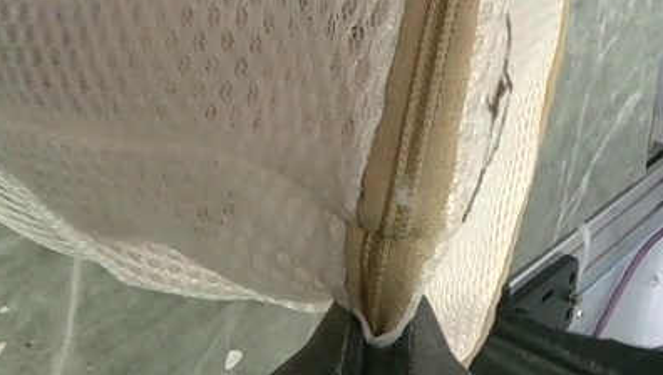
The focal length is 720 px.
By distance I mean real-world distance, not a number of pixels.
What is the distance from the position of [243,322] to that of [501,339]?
139 millimetres

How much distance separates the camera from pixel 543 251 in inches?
20.23

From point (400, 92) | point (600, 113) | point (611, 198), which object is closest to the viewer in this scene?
point (400, 92)

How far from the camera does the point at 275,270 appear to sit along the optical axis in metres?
0.131

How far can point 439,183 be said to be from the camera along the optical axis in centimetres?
11.1

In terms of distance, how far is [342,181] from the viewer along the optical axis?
0.117 meters

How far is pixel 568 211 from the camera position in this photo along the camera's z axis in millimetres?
525

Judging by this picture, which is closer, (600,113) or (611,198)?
(600,113)

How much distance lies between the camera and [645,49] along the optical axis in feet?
1.751

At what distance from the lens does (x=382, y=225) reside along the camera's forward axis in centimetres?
11.4

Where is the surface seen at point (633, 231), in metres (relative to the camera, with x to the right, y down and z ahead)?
(0.272, 0.040, 0.621)

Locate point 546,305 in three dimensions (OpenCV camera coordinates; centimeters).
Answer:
(16.2, 8.9, 52.6)

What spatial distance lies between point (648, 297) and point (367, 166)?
670 mm

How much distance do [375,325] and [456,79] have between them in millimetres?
41

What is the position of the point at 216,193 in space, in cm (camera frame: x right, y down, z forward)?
(-2.0, 0.1, 13.4)

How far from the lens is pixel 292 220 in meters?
0.126

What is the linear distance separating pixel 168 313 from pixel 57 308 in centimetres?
4.6

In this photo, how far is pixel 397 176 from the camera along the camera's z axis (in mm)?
111

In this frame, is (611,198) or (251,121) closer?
(251,121)

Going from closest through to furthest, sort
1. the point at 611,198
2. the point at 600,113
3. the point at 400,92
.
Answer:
the point at 400,92, the point at 600,113, the point at 611,198

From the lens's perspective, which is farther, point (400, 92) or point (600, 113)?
point (600, 113)

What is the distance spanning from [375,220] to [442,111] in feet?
0.066

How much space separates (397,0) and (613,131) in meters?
0.477
